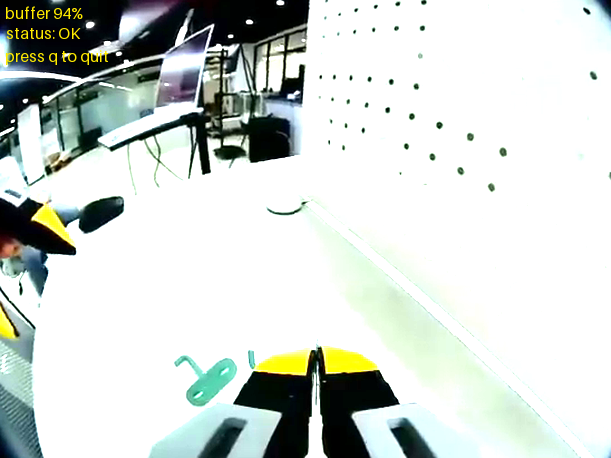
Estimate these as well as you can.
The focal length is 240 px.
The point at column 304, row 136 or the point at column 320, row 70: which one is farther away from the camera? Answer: point at column 304, row 136
